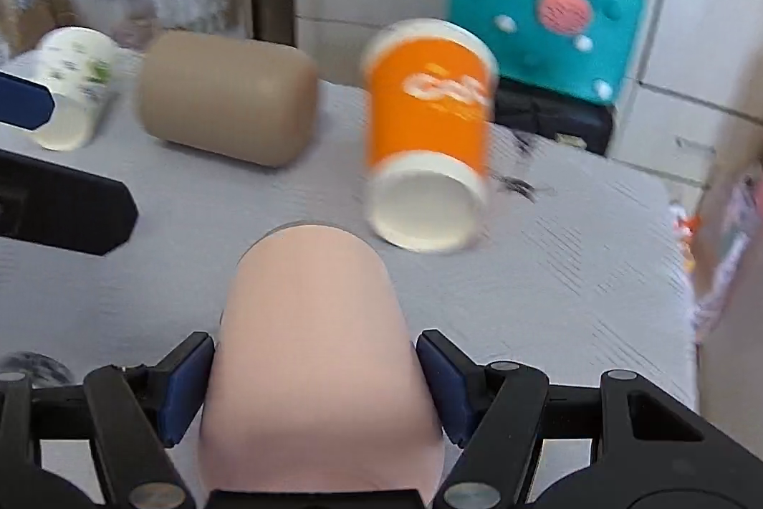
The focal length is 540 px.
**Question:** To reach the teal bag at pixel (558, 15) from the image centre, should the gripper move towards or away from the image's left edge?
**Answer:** Away from.

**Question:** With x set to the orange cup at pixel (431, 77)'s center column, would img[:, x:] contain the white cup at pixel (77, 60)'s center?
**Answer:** No.

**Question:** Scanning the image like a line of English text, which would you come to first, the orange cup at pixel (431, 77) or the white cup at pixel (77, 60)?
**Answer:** The white cup.

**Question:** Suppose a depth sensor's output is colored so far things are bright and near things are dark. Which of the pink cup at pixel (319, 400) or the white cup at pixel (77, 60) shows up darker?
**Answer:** The pink cup.

